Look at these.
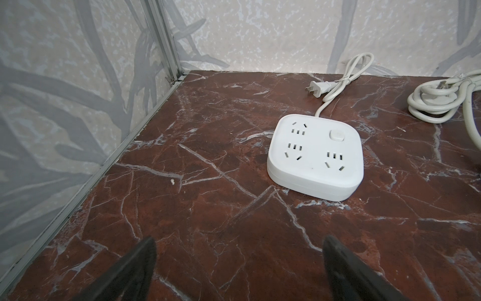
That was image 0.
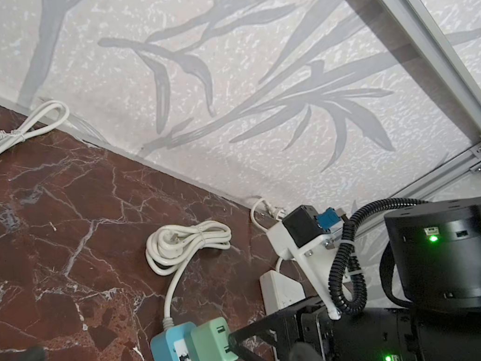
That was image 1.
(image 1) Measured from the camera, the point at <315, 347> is 258 mm away.
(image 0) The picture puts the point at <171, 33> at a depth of 401 mm.
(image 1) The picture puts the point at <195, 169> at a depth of 614 mm.
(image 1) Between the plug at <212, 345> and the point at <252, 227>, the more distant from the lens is the point at <252, 227>.
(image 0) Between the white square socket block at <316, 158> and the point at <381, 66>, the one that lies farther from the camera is the point at <381, 66>.
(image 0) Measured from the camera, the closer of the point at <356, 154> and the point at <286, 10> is the point at <356, 154>.
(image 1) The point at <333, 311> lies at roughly 280 mm from the camera.
